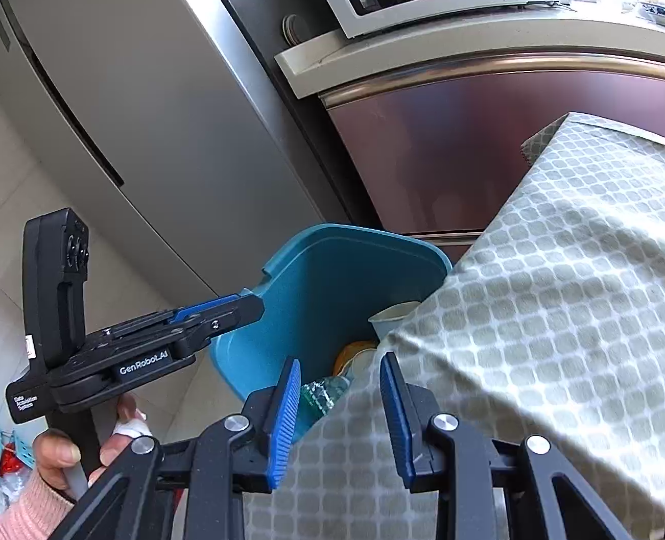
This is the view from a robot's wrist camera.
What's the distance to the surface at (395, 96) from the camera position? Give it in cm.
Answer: The depth is 41.2 cm.
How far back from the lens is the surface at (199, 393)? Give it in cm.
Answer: About 122.8 cm.
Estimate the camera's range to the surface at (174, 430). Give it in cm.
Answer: I'd estimate 114.9 cm.
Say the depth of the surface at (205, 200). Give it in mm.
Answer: Roughly 605 mm from the viewpoint.
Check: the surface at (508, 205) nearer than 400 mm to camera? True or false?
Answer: true
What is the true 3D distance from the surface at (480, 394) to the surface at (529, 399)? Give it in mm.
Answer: Somewhere around 21 mm.
